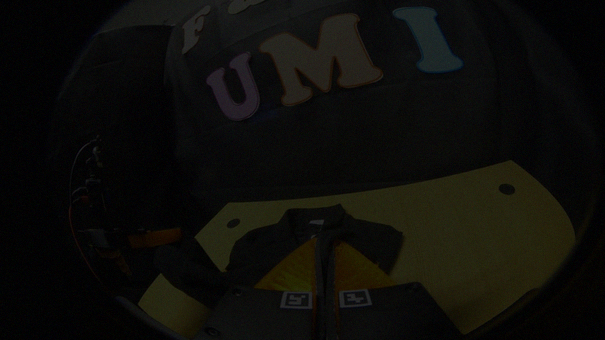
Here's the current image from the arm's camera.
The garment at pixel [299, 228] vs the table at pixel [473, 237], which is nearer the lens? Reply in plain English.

Checking the garment at pixel [299, 228] against the table at pixel [473, 237], the one with less depth is the table.

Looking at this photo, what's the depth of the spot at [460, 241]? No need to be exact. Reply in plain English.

The camera is separated from the spot at [460, 241] by 0.25 metres.

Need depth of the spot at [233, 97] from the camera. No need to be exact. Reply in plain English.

The camera sees the spot at [233, 97] at a depth of 0.71 metres.

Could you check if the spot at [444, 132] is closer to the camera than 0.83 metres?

yes

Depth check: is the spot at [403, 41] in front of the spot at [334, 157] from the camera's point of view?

yes

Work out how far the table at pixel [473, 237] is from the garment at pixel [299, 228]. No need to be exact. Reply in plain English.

As the crow flies, the table at pixel [473, 237] to the garment at pixel [299, 228] is 0.43 metres.

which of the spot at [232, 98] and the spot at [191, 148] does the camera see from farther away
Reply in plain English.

Looking at the spot at [232, 98] and the spot at [191, 148], the one further back is the spot at [191, 148].

